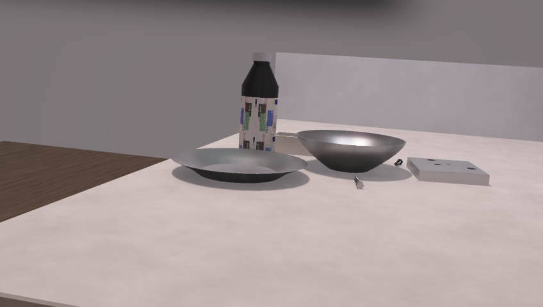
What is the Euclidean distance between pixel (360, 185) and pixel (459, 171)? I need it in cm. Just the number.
18
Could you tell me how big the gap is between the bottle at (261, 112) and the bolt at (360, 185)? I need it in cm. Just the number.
17
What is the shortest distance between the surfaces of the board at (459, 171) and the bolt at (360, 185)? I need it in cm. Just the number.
10
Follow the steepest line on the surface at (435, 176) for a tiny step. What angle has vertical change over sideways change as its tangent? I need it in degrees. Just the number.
90
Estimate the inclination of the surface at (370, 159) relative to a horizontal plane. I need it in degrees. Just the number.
43
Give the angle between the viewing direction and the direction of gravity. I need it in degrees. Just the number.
80
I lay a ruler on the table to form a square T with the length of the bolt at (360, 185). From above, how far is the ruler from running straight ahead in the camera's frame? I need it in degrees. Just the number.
89
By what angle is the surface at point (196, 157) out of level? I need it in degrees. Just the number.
25
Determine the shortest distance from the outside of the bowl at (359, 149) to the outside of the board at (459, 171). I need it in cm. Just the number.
3
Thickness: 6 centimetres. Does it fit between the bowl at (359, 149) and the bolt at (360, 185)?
No.
